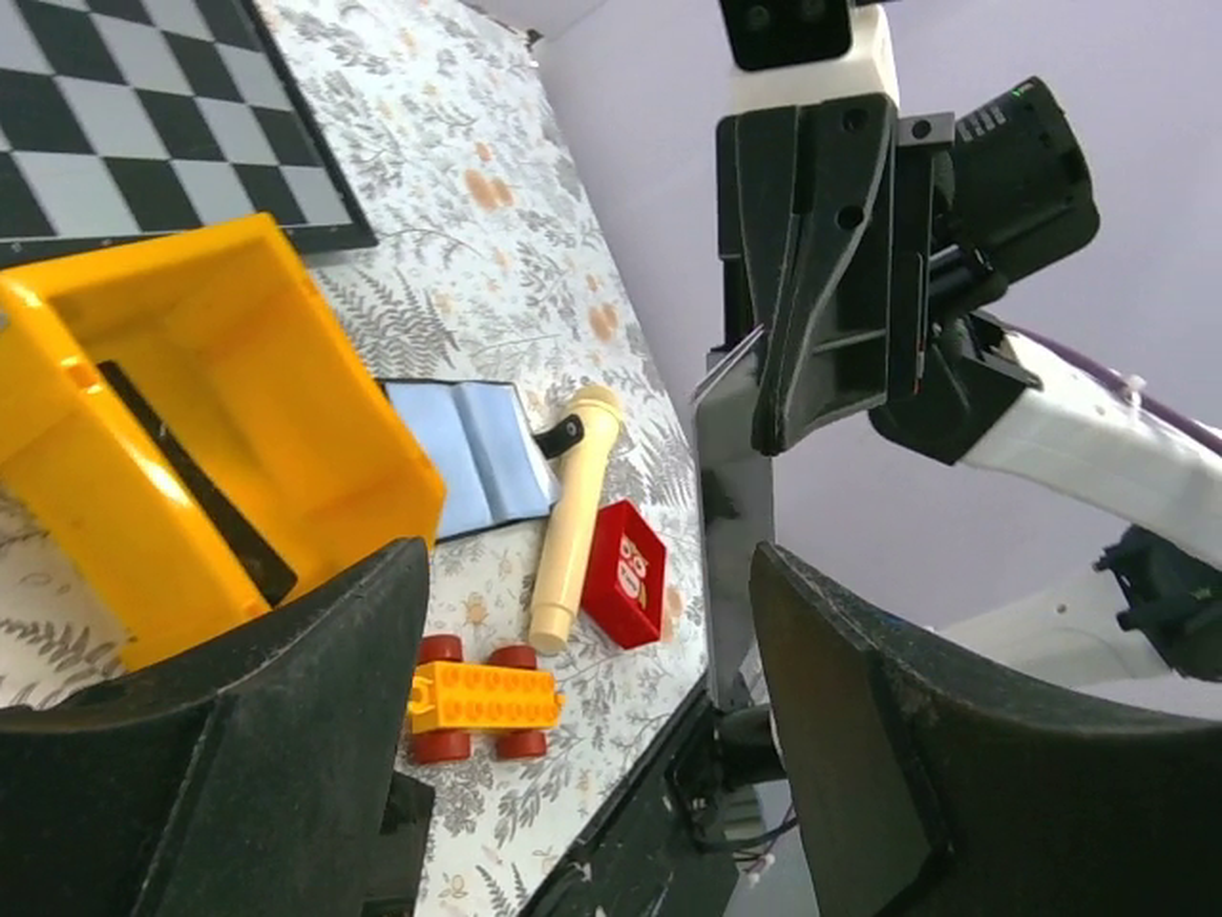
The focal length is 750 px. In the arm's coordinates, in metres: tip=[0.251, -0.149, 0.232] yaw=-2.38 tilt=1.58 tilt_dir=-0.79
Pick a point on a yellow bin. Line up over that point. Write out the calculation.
Yellow bin: at (193, 344)
Going straight down, the gripper lands at: (46, 762)
Gap right in the image ≈ -0.026 m (as if seen from straight overhead; perspective puts the point's pixel right of the landing spot)
Gap up in the image ≈ 0.174 m
Image right, in the arm's axes = (cos(yaw), sin(yaw)) = (cos(-2.38), sin(-2.38)) = (-0.724, -0.690)
Image up, in the arm's axes = (-sin(yaw), cos(yaw)) = (0.690, -0.724)
Move = gap right × image right + gap up × image up = -0.026 × (-0.724, -0.690) + 0.174 × (0.690, -0.724) = (0.139, -0.108) m
New position = tip + move = (0.251, -0.149) + (0.139, -0.108) = (0.390, -0.257) m
Distance to move = √(0.139² + (-0.108)²) = 0.176 m
Already lined up (within 0.02 m)? 0.176 ≥ 0.02, so no
